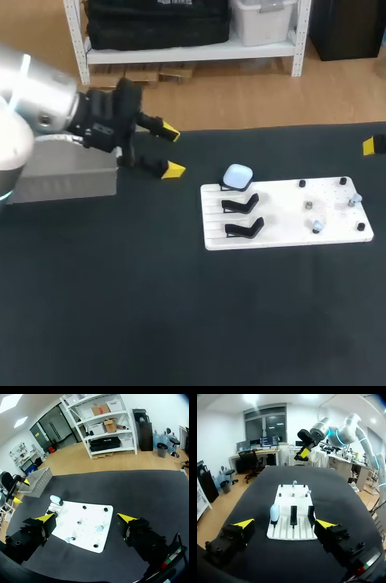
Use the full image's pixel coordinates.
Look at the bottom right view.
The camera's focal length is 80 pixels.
Can you tell if point [317, 439] is closer to the camera than the board seen at [292, 531]? Write 1 for yes and 0 for no.
Answer:
0
When you look at this photo, can you tell me which of the two, point [222, 488] or point [253, 509], is positioned farther away from the camera that took it?
Answer:
point [222, 488]
How far from point [222, 488] is the board seen at [292, 531]?
Answer:
79.4in
i need the depth for point [264, 510]
Answer:
11.8in
Find the difference in distance from the camera, point [229, 507] versus point [321, 477].
Answer:
24.8in
From the camera, how far is point [301, 481]?
Answer:
19.7in
